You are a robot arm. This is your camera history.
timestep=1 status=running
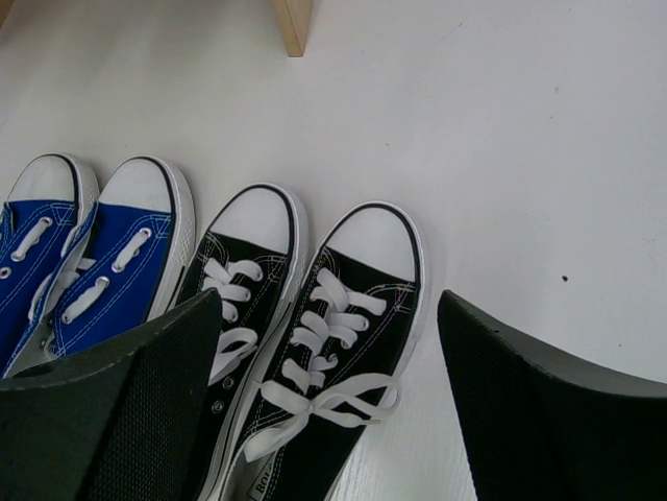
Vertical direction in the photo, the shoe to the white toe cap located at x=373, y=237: up.
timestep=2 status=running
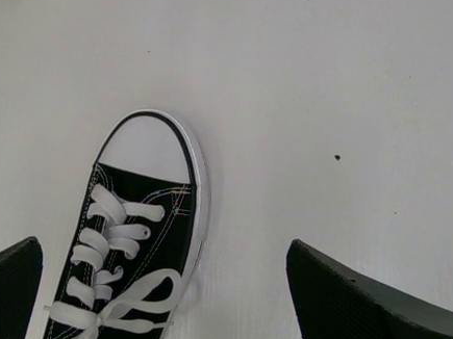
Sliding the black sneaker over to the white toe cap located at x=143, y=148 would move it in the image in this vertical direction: up.
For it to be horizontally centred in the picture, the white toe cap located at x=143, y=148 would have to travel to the right.
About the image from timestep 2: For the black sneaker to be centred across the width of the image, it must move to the right.
